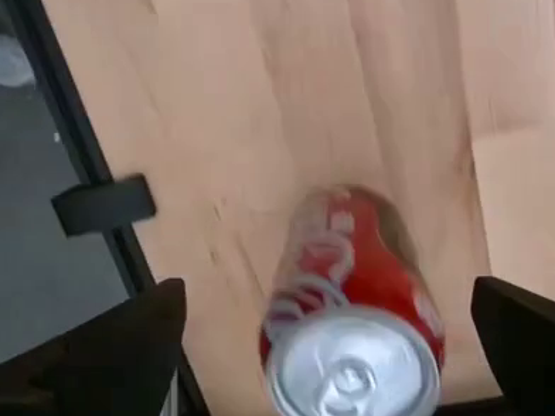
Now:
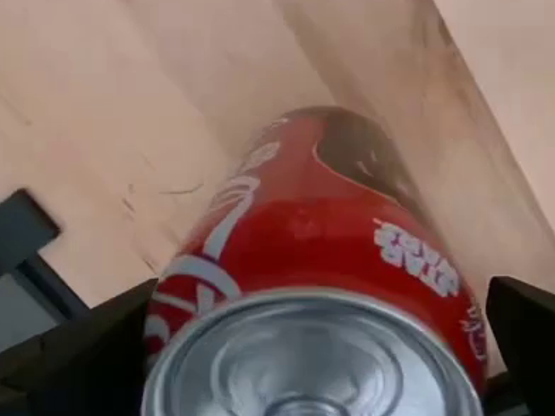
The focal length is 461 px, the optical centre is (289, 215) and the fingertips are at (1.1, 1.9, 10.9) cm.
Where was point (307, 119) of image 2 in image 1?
[367, 204]
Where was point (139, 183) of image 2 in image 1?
[230, 199]
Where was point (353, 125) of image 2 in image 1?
[393, 216]
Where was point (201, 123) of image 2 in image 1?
[288, 165]
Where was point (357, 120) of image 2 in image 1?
[395, 212]
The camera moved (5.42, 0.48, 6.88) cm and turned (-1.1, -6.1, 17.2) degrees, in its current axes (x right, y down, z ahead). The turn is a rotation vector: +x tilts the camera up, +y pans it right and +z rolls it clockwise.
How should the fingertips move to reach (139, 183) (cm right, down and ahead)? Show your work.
In image 1: (230, 199)
Lens distortion: small
With the camera's turn undone = (230, 199) rotated by (1.1, 6.1, -17.2) degrees = (275, 201)
Parallax in x = 275 - 139 = 136 px
Pixels from centre = 275 - 289 = -14 px
Depth = (focal length * move right - pixels from centre * move ahead) / parallax = (461 * 5.42 - (-14) * 6.88) / 136 = (2498.62 - (-96.32)) / 136 = 2594.94 / 136 = 19.1 cm
Right of the camera = (x - centre x) * depth / focal length = (139 - 289) * 19.1 / 461 = -6.2 cm
Down from the camera = (y - centre y) * depth / focal length = (183 - 215) * 19.1 / 461 = -1.3 cm
Offset = (right, down, depth) - fingertips = (-6.2, -1.3, 19.1) - (1.1, 1.9, 10.9) = (-7.3, -3.2, 8.2) cm
Would closing now pinch that exact spot? no
